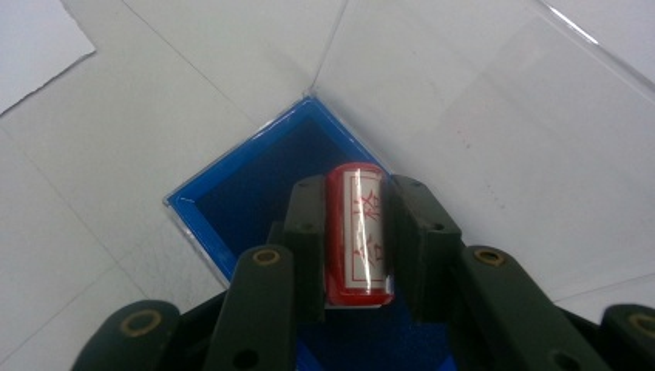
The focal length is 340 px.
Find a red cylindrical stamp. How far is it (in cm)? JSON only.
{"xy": [357, 279], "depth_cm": 8.2}
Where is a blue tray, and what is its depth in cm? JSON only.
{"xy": [227, 204], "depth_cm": 14.7}
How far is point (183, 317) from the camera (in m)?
0.06
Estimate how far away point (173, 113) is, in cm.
17.6
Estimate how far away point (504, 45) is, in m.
0.20
